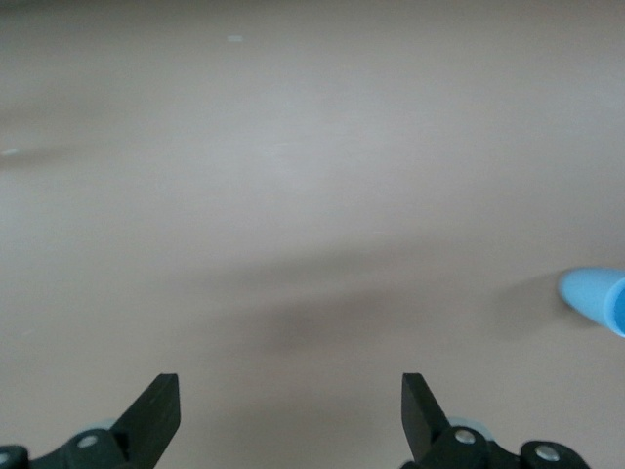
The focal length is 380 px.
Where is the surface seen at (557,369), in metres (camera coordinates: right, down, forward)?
(0.359, 0.195, 0.557)

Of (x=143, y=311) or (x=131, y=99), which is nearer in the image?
(x=131, y=99)

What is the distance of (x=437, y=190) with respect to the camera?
0.521 m

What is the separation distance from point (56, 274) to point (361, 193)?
44.1 centimetres

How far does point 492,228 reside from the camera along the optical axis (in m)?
0.529

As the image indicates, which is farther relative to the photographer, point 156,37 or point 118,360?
point 118,360

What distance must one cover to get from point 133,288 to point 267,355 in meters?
0.211

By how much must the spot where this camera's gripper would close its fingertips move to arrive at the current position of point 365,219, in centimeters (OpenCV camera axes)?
(8.0, -8.9, 36.0)

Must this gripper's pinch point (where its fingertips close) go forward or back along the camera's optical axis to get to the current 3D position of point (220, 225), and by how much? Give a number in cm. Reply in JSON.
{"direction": "forward", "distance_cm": 35.7}

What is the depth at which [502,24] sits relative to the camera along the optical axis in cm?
49.6

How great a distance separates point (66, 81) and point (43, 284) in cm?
27.9

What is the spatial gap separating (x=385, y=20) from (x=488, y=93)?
0.169 metres

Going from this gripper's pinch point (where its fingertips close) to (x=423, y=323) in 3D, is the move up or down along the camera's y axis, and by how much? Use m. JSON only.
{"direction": "down", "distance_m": 0.060}

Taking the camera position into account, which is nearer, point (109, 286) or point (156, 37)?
point (156, 37)

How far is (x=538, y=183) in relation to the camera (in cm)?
52.2

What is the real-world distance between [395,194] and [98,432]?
1.515 ft

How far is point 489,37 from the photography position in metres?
0.498

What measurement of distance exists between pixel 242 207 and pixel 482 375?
42.6 centimetres

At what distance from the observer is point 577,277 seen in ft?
1.660

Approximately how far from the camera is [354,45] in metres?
0.496

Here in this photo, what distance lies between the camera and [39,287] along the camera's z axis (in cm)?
52.8

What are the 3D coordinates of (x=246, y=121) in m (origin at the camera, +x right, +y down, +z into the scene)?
(-0.092, -0.156, 0.505)

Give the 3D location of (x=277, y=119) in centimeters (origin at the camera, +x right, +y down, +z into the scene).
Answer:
(-5.0, -15.9, 50.6)

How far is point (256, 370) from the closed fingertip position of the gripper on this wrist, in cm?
41.2

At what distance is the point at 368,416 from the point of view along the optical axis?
0.560 meters
